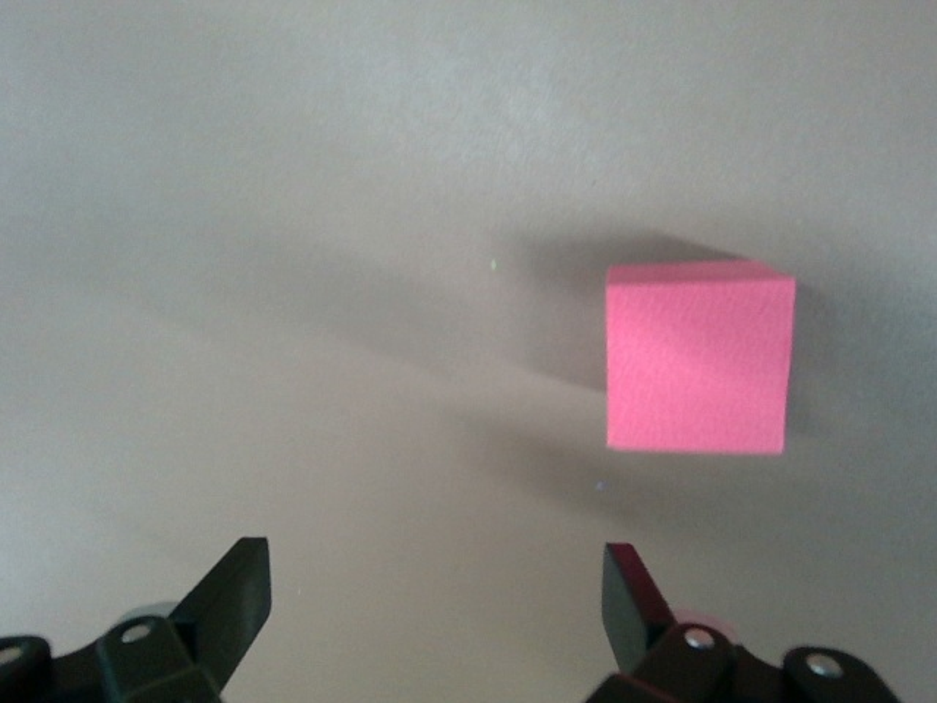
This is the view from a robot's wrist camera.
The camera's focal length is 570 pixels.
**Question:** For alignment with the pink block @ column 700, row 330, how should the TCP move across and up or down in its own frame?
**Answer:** right 8.7 centimeters, then up 6.9 centimeters

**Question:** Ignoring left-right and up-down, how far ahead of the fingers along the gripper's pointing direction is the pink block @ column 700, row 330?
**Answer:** 3.3 centimeters

